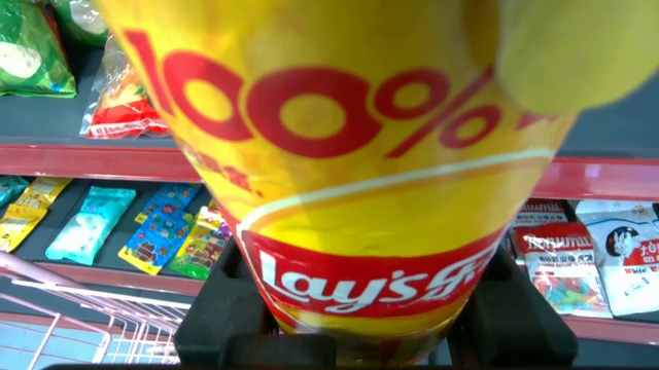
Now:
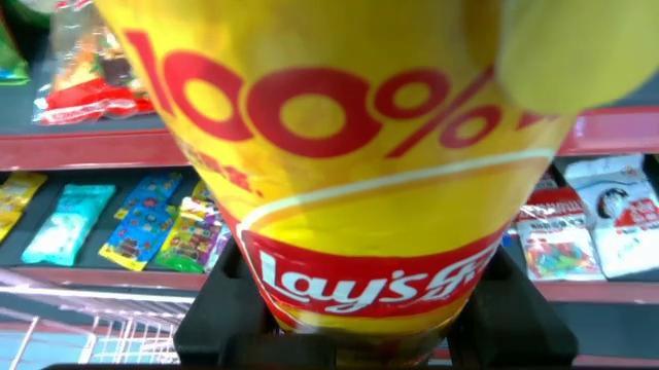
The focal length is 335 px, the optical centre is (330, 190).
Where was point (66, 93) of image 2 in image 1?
[112, 110]
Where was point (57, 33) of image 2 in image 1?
[109, 56]
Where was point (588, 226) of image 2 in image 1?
[597, 263]
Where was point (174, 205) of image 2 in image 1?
[191, 213]
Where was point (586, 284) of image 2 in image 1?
[592, 320]
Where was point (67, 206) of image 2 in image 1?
[91, 207]
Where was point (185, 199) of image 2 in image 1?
[203, 209]
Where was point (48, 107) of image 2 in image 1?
[94, 122]
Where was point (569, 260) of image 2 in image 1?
[576, 295]
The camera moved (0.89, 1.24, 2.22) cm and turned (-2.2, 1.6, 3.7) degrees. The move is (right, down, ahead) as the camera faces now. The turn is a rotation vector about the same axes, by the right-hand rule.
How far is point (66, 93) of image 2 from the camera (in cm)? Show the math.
Same point in image 1: (112, 110)
Lens distortion: small
With the camera's turn undone = (112, 110) rotated by (2.2, -1.6, -3.7) degrees = (91, 110)
Parallax in x = 91 − 66 = 25 px
Pixels from centre = 91 − 330 = -239 px
Depth = (focal length × move right − pixels from centre × move ahead) ÷ parallax = (335 × 0.89 − (-239) × 2.22) ÷ 25 = (298.15 − (-530.58)) ÷ 25 = 828.73 ÷ 25 = 33.1 cm
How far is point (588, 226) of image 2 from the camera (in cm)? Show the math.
Same point in image 1: (597, 263)
Lens distortion: small
With the camera's turn undone = (597, 263) rotated by (2.2, -1.6, -3.7) degrees = (584, 232)
Parallax in y = 232 − 226 = 6 px, too small to triangulate
Depth ≈ 59.2 cm
